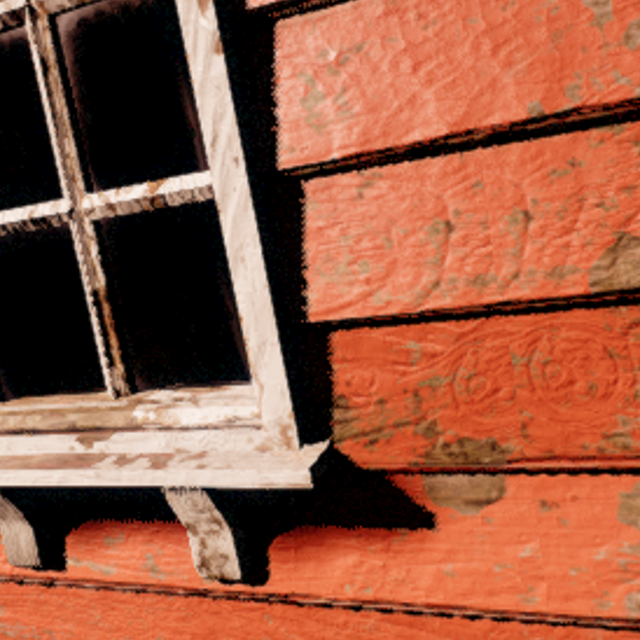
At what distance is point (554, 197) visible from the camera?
90 centimetres

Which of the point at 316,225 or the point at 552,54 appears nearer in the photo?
the point at 552,54

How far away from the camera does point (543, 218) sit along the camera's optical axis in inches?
35.8

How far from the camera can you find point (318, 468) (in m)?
1.03

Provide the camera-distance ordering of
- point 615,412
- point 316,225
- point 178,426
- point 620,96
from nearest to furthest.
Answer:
point 620,96, point 615,412, point 316,225, point 178,426

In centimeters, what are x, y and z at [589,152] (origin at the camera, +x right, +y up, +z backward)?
(31, 20, -88)

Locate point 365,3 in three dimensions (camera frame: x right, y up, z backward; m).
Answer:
(0.06, 0.40, -0.92)

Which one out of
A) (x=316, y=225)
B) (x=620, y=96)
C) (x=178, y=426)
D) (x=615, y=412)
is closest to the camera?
(x=620, y=96)

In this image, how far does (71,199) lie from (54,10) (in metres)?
0.30

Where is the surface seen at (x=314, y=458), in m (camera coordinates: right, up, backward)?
(-0.01, -0.18, -1.03)

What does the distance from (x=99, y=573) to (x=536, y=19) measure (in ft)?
3.62

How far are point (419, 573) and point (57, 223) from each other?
79 centimetres

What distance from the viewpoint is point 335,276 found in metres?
1.02

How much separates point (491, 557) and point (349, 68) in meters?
0.68

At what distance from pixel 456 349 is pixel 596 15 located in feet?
1.43

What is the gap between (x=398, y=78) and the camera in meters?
0.92

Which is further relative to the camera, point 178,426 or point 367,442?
point 178,426

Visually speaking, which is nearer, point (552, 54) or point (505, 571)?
point (552, 54)

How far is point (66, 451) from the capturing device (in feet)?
4.01

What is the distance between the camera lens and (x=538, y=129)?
2.90ft

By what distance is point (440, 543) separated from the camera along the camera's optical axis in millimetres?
1076

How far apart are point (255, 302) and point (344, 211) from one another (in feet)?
0.57

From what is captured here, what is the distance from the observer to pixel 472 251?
95 centimetres
